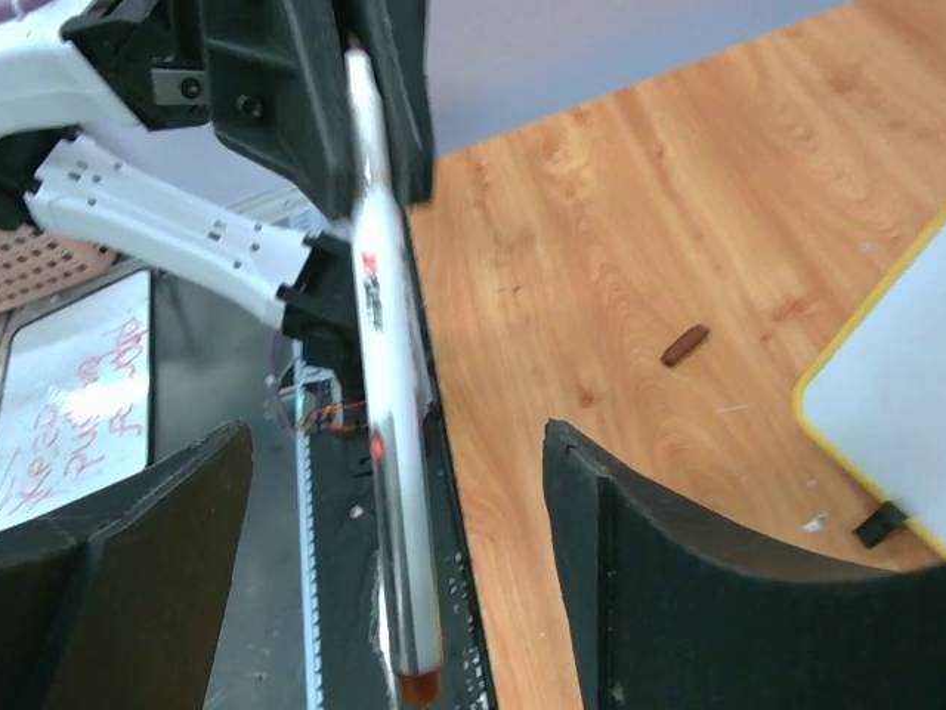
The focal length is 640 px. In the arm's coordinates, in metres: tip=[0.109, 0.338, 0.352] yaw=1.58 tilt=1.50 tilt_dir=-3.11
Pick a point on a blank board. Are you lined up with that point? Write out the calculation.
Blank board: pixel (927, 391)
Spot straight below the gripper: (564, 672)
Error right in the image ≈ 0.224 m
Error up in the image ≈ 0.116 m
Image right, in the arm's axes = (cos(yaw), sin(yaw)) = (cos(1.58), sin(1.58)) = (-0.009, 1.000)
Image up, in the arm's axes = (-sin(yaw), cos(yaw)) = (-1.000, -0.009)
Move = error right × image right + error up × image up = 0.224 × (-0.009, 1.000) + 0.116 × (-1.000, -0.009) = (-0.118, 0.223) m
Goal = tip + move = (0.109, 0.338) + (-0.118, 0.223) = (-0.009, 0.561) m
Distance to move = √((-0.118)² + 0.223²) = 0.252 m
Lined up (within 0.02 m)? 0.252 ≥ 0.02, so no
